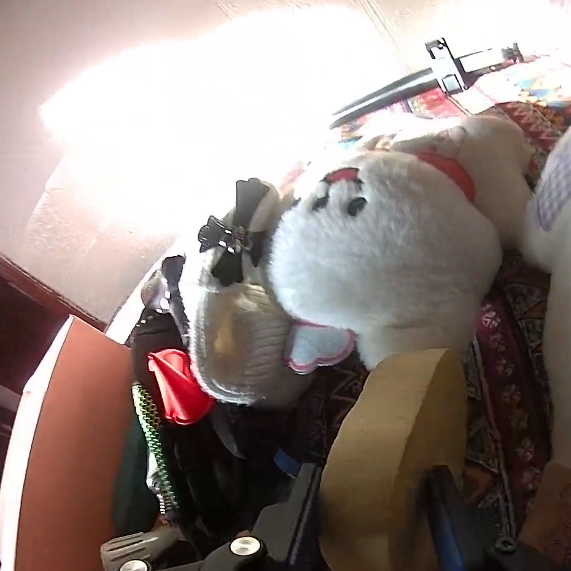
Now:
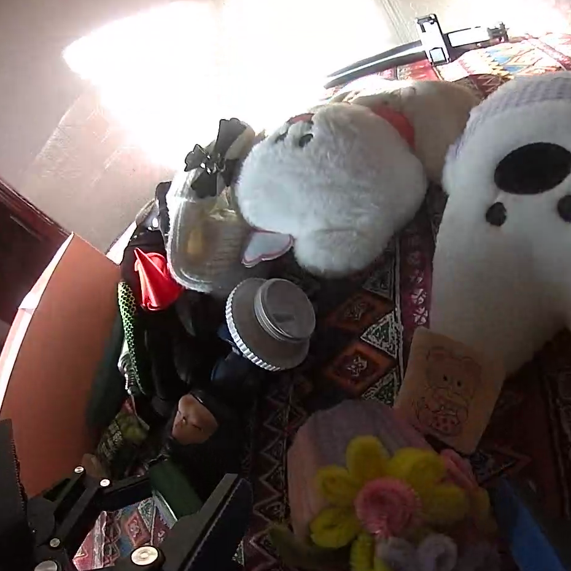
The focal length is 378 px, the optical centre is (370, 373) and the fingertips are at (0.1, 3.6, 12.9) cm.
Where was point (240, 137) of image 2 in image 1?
[264, 201]
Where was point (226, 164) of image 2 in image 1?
[252, 239]
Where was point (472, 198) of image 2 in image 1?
out of view
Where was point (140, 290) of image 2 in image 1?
[162, 397]
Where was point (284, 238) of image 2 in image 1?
[342, 335]
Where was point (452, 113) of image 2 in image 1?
[512, 159]
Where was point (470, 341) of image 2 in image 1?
out of view
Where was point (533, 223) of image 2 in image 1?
out of view
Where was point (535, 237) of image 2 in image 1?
out of view
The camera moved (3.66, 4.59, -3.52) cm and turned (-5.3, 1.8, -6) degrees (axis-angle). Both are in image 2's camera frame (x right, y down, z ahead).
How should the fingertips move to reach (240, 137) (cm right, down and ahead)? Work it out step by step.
Same point in image 1: (264, 201)
Lens distortion: too large to triangulate
Depth by eye ≈ 21.5 cm
Right of the camera ≈ -9.1 cm
Down from the camera ≈ -16.5 cm
Offset = (right, down, depth) - fingertips = (-9.1, -16.5, 21.5) - (0.1, 3.6, 12.9) = (-9.2, -20.1, 8.6) cm
Between the fingers? no
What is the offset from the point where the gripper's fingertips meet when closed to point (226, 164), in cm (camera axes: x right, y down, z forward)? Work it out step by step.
Same point in image 1: (252, 239)
Lens distortion: too large to triangulate
Depth by eye ≈ 21.7 cm
Right of the camera ≈ -9.9 cm
Down from the camera ≈ -14.4 cm
Offset = (right, down, depth) - fingertips = (-9.9, -14.4, 21.7) - (0.1, 3.6, 12.9) = (-10.0, -18.0, 8.8) cm
Between the fingers? no
